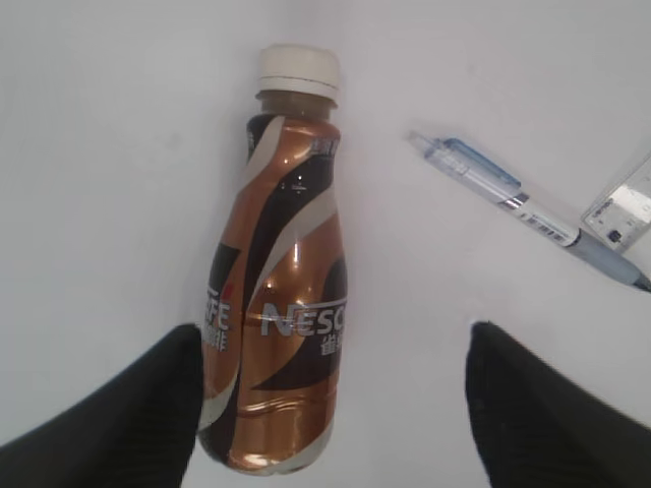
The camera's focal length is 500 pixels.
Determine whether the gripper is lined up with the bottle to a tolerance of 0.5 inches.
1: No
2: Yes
1
